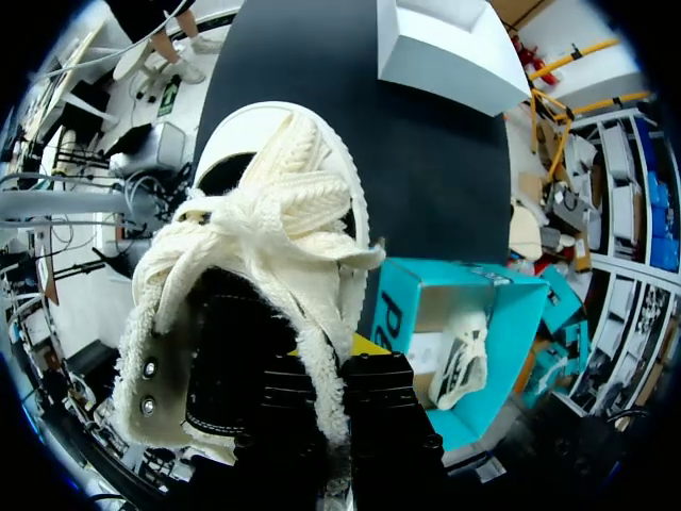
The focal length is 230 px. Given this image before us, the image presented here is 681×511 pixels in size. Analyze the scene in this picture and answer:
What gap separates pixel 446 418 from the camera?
41.0 centimetres

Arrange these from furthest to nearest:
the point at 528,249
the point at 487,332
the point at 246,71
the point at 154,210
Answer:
the point at 528,249
the point at 154,210
the point at 487,332
the point at 246,71

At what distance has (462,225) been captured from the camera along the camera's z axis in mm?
401

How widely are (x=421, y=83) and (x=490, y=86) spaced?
140mm

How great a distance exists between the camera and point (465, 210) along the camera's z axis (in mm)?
397

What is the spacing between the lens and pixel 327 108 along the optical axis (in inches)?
13.75

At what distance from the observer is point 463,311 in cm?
39.2

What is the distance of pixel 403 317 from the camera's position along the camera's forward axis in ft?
0.888

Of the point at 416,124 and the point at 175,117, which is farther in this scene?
the point at 175,117

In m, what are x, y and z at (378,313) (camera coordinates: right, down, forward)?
(0.066, 0.107, 0.383)

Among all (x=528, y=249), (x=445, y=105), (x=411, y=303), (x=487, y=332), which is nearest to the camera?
(x=411, y=303)

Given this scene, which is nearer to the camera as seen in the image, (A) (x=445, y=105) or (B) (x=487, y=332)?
(A) (x=445, y=105)

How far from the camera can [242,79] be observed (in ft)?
1.058

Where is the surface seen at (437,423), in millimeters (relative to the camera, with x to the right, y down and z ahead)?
(242, 424, 401)

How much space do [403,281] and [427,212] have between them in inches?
6.70

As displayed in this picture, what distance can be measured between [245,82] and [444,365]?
723mm

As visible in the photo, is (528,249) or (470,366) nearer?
(470,366)

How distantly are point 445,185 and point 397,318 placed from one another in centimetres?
26.9

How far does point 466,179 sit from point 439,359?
0.388m

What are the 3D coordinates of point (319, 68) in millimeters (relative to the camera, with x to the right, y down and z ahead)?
(-41, -363, 334)

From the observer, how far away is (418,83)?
33.4 centimetres

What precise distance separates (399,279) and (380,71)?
1.273ft

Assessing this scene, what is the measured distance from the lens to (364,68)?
0.341m
